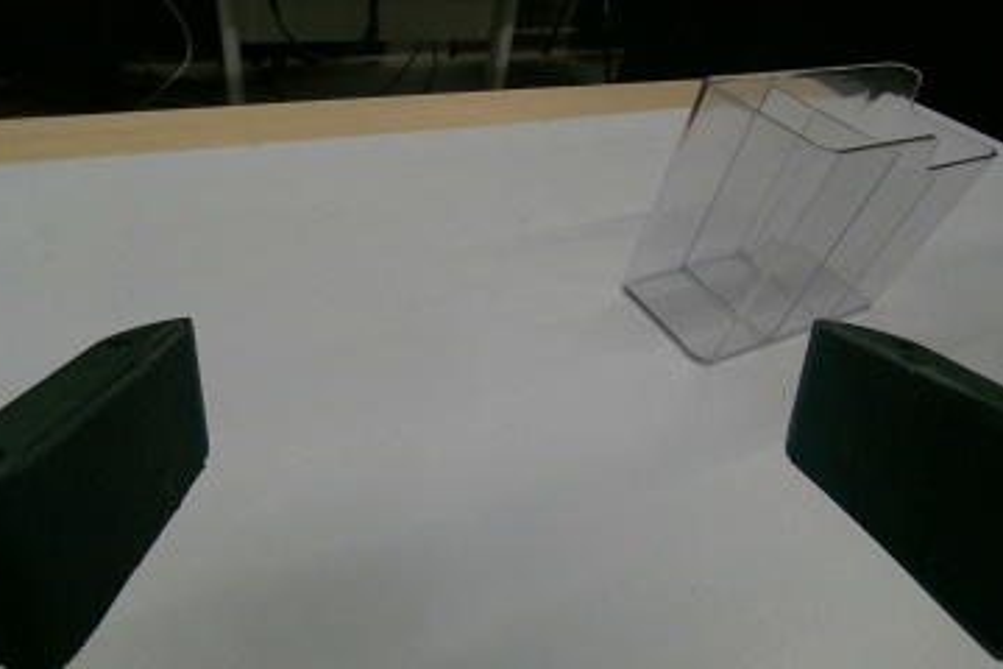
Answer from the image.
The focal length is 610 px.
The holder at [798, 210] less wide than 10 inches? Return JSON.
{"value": true}

